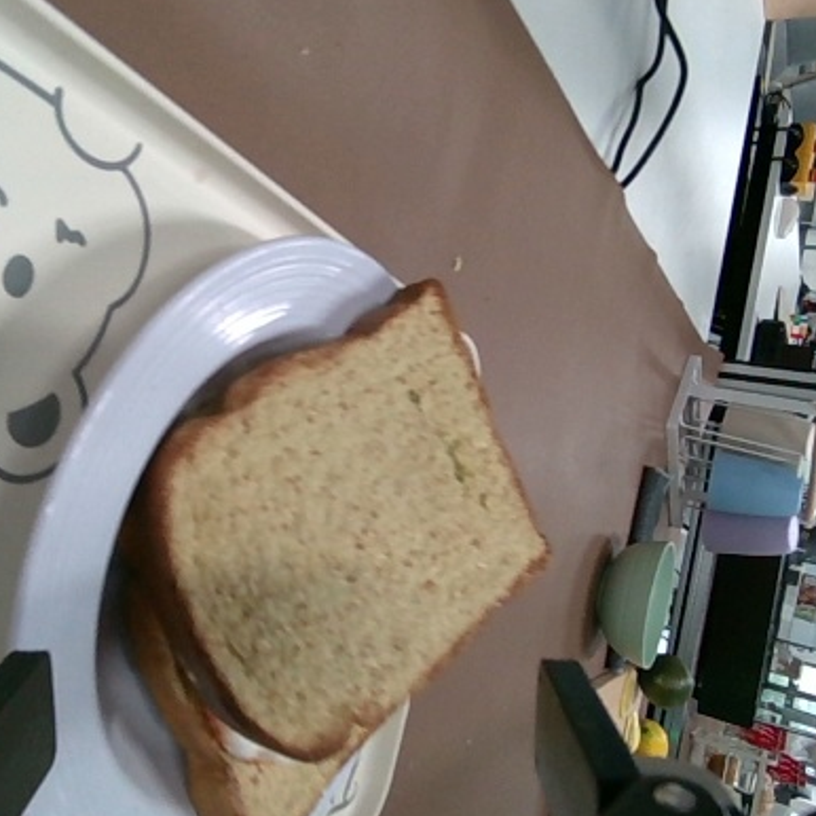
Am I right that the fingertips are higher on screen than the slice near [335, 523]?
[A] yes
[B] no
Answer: [B]
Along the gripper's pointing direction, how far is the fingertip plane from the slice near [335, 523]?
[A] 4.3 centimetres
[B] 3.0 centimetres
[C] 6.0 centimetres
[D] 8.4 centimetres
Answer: [D]
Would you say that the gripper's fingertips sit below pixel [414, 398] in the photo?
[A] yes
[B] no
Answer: [A]
